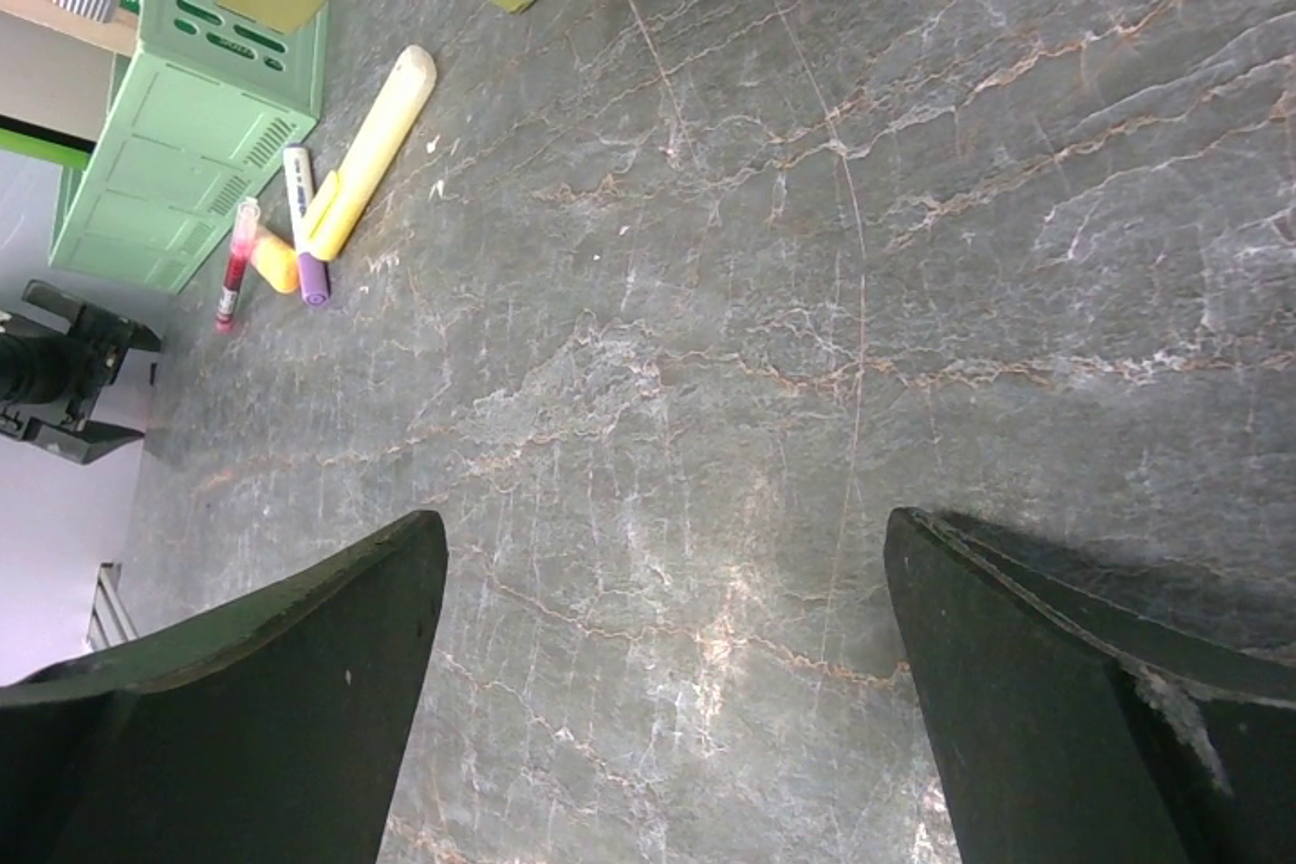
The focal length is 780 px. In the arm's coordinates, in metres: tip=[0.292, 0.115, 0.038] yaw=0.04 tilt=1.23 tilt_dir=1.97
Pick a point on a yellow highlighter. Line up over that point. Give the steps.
Yellow highlighter: pixel (345, 190)
Spot straight below the gripper: (782, 532)
Offset right in the image ≈ -0.242 m
Offset up in the image ≈ 0.172 m
Image right, in the arm's axes = (cos(yaw), sin(yaw)) = (cos(0.04), sin(0.04)) = (0.999, 0.040)
Image up, in the arm's axes = (-sin(yaw), cos(yaw)) = (-0.040, 0.999)
Move = offset right * image right + offset up * image up = -0.242 * (0.999, 0.040) + 0.172 * (-0.040, 0.999) = (-0.249, 0.162) m
New position = tip + move = (0.292, 0.115) + (-0.249, 0.162) = (0.043, 0.277) m
Length of the move = sqrt((-0.249)^2 + 0.162^2) = 0.297 m
Already lined up (within 0.02 m)? 0.297 >= 0.02, so no
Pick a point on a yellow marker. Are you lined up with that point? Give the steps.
Yellow marker: pixel (277, 269)
Spot straight below the gripper: (782, 532)
Offset right in the image ≈ -0.324 m
Offset up in the image ≈ 0.156 m
Image right, in the arm's axes = (cos(yaw), sin(yaw)) = (cos(0.04), sin(0.04)) = (0.999, 0.040)
Image up, in the arm's axes = (-sin(yaw), cos(yaw)) = (-0.040, 0.999)
Move = offset right * image right + offset up * image up = -0.324 * (0.999, 0.040) + 0.156 * (-0.040, 0.999) = (-0.330, 0.143) m
New position = tip + move = (0.292, 0.115) + (-0.330, 0.143) = (-0.038, 0.258) m
Length of the move = sqrt((-0.330)^2 + 0.143^2) = 0.360 m
Lined up (within 0.02 m)? 0.360 >= 0.02, so no
